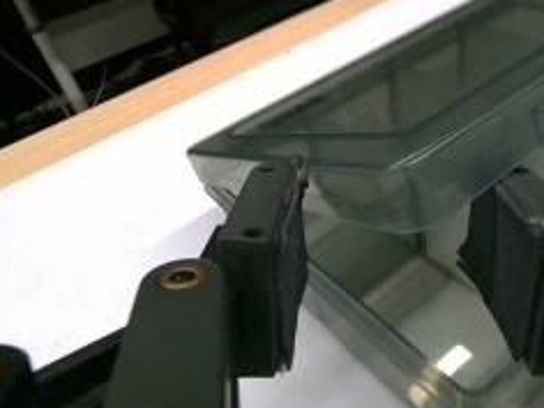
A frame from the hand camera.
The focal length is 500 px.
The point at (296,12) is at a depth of 112.6 centimetres.
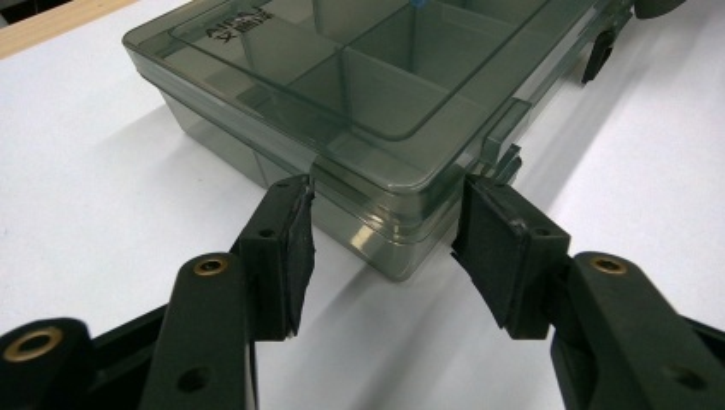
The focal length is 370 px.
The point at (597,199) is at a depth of 14.2 centimetres.
